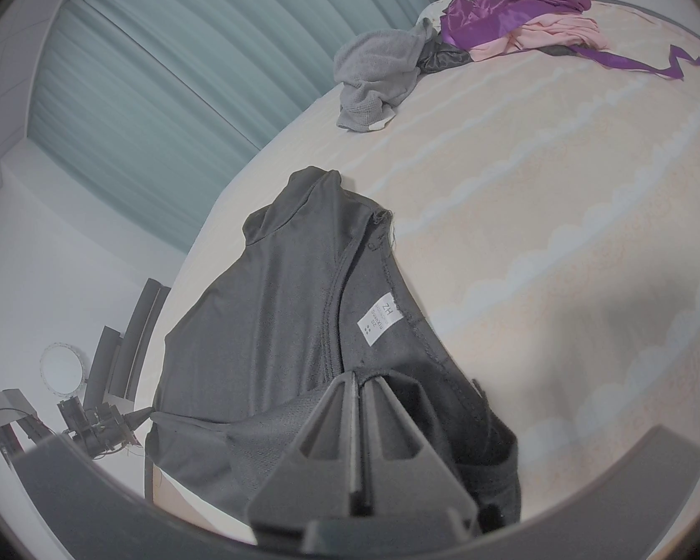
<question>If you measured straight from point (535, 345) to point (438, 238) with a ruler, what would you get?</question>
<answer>Around 8.7cm.</answer>
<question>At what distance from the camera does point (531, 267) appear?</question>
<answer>That's 9.4cm.</answer>
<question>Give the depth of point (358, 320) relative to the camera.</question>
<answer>Somewhere near 14.7cm.</answer>
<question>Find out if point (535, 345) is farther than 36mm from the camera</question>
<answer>yep</answer>
